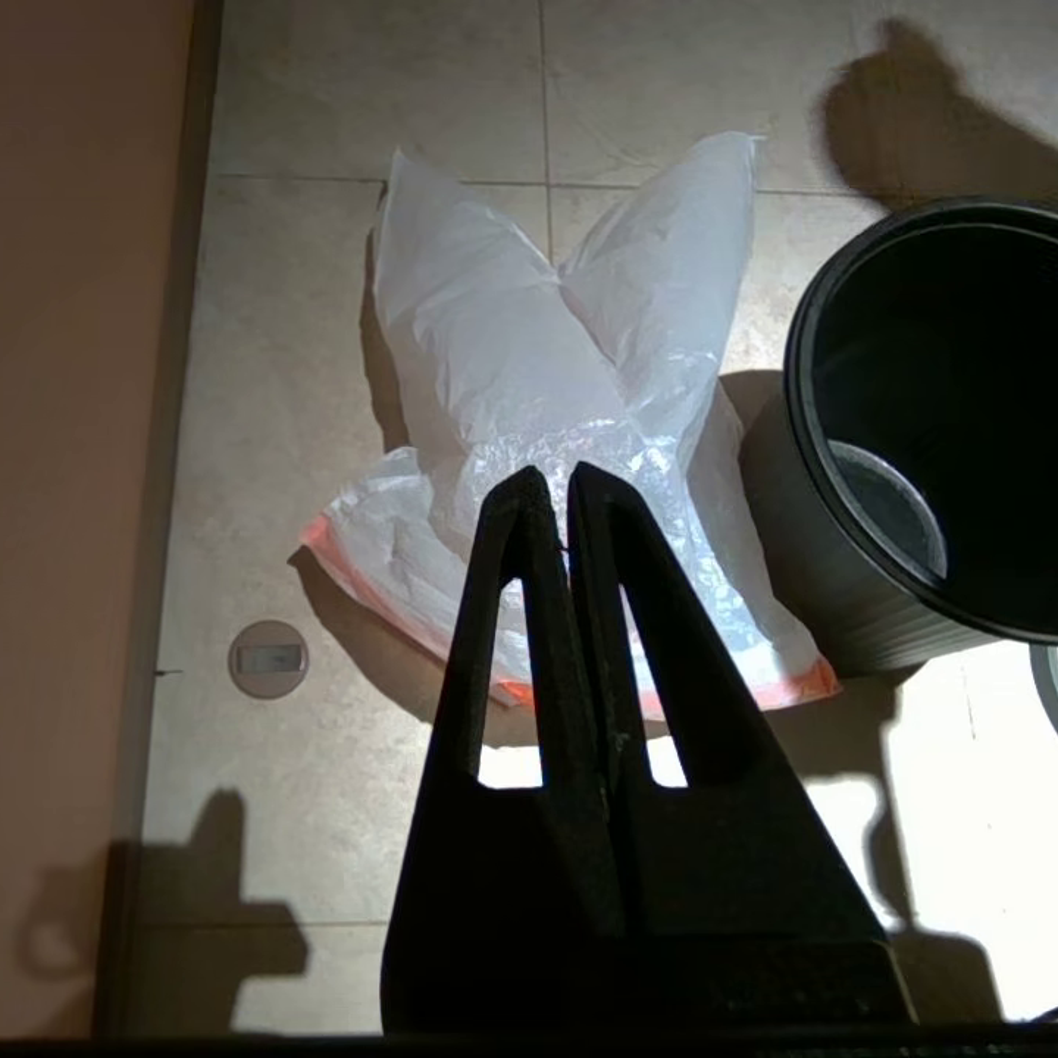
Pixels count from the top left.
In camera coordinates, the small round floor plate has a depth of 76.6 cm.
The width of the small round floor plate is 6.3 cm.
